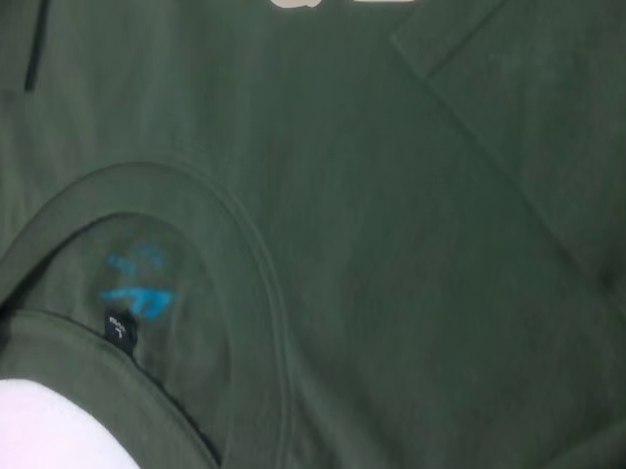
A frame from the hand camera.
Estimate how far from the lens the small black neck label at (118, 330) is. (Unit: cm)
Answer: 30.6 centimeters
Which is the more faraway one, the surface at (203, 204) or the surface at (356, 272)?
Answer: the surface at (203, 204)
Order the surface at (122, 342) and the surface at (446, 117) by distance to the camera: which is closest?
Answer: the surface at (446, 117)
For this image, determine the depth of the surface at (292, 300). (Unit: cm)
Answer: 25.9 centimeters
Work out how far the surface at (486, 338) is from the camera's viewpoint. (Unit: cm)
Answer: 21.7 centimeters
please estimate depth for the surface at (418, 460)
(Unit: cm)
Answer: 22.5 centimeters
